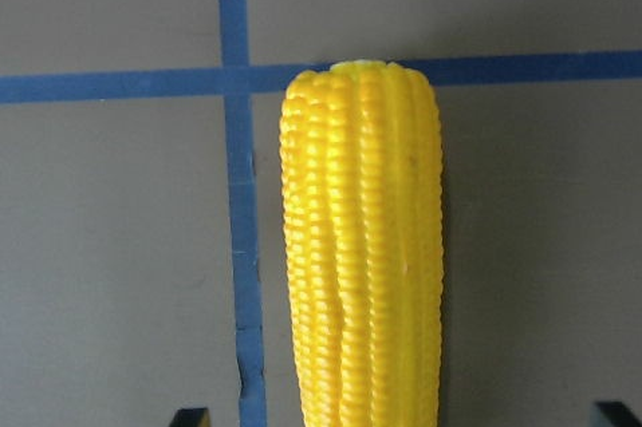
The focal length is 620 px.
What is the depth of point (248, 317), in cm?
23.2
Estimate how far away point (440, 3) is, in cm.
21.9
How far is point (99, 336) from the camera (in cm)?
23.3
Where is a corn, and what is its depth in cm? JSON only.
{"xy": [359, 121], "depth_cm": 18.3}
